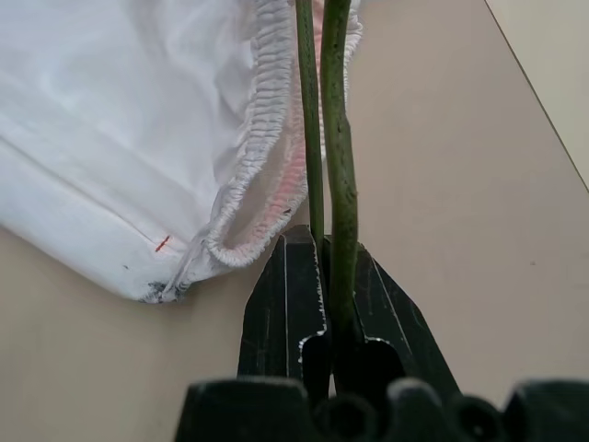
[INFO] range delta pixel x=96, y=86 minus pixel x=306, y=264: 4.0 inches
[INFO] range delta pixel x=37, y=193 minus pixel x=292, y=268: 3.1 inches
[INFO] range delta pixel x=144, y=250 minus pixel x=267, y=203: 1.1 inches
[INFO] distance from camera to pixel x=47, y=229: 5.8 inches
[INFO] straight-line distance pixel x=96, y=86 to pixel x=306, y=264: 6.2 inches
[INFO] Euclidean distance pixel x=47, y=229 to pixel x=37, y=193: 0.7 inches
